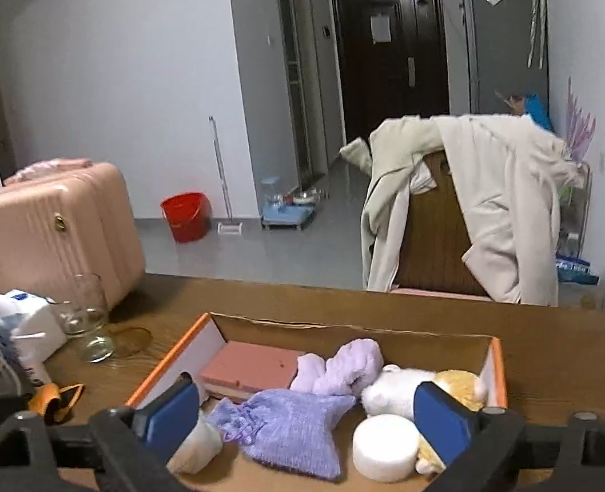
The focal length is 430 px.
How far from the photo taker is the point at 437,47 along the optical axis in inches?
155.62

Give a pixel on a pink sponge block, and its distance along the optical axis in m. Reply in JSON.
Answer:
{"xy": [250, 367], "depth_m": 0.448}

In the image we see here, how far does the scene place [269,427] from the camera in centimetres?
35.5

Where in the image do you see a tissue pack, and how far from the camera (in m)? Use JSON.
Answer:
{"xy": [21, 327], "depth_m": 0.506}

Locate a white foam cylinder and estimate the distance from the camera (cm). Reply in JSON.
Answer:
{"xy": [387, 447], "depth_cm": 32.7}

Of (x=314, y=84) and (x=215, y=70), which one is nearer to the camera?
(x=215, y=70)

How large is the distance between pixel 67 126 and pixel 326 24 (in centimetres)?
278.1

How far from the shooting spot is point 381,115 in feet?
14.670

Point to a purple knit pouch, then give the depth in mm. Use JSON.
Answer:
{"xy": [293, 430], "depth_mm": 346}

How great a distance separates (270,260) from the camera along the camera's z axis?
8.368 ft

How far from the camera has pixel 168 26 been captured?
257.6 cm

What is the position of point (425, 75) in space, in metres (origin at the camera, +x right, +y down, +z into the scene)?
(1.277, -1.822, 4.130)

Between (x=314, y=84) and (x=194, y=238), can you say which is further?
(x=314, y=84)

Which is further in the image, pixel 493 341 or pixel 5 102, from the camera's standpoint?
pixel 5 102

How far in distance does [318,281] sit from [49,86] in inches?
115.67

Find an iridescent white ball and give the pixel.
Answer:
(195, 447)

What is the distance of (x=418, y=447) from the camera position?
324 mm

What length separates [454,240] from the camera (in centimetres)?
104.1

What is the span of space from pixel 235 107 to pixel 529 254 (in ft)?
7.371

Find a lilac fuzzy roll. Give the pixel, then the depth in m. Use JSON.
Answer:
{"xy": [341, 373], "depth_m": 0.395}

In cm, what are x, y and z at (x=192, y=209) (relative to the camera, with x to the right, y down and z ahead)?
(-78.2, -26.8, 298.5)

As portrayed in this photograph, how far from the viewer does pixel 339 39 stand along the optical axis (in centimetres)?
426.7

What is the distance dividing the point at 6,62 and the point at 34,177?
3.863 m
